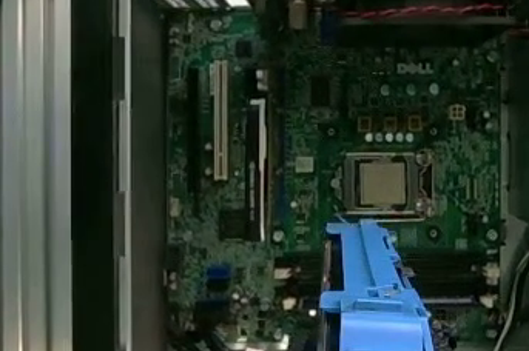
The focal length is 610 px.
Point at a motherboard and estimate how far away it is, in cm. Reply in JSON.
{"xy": [296, 133], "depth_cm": 44.6}
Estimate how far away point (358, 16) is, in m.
0.306
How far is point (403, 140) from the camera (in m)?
0.446
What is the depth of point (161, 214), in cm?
43.3
